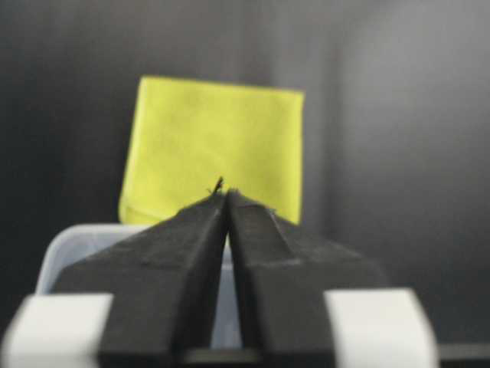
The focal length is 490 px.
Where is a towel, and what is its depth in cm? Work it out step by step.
Position in the image: (215, 146)
Edges: (129, 150), (302, 153)
Size in pixels = √((302 − 129)² + (153 − 150)²) = 173 px
True size ≈ 15.2 cm
Depth = focal length × true size ÷ size in pixels = 490 × 15.2 ÷ 173 = 43.1 cm
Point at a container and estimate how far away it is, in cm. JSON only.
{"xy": [70, 245], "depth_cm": 35.4}
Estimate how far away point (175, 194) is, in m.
0.41
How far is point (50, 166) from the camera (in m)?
0.42
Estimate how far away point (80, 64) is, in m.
0.45
